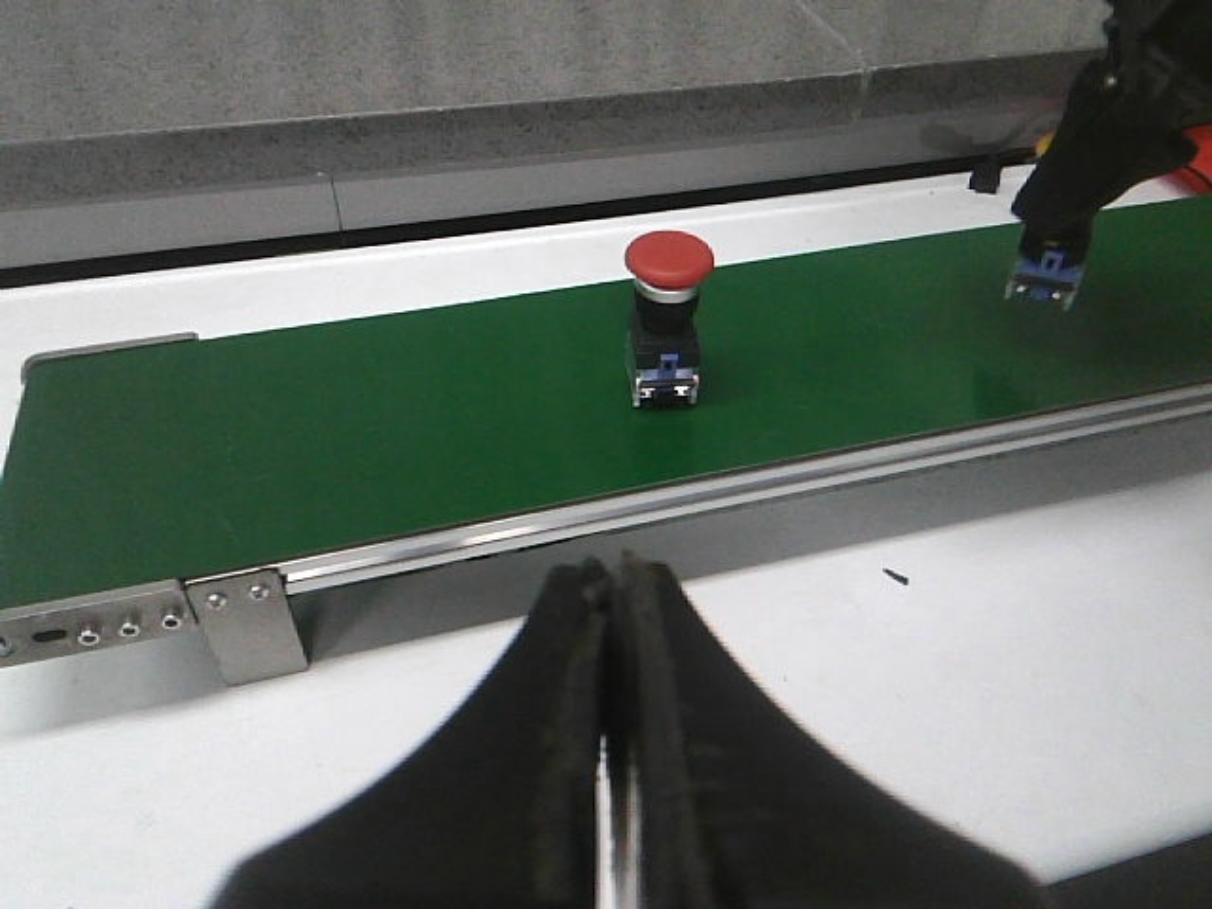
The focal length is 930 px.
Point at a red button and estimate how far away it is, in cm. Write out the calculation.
Position in the image: (671, 260)
Endpoints: (625, 260), (712, 260)
Size in the image = 712 − 625 = 87 px
Actual size ≈ 3.6 cm
Depth = focal length × actual size / size in the image = 930 × 3.6 / 87 = 38.5 cm
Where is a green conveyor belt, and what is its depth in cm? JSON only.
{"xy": [196, 459], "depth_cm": 39.6}
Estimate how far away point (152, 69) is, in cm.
57.9
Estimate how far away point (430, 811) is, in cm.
6.5
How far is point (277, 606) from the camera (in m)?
0.367
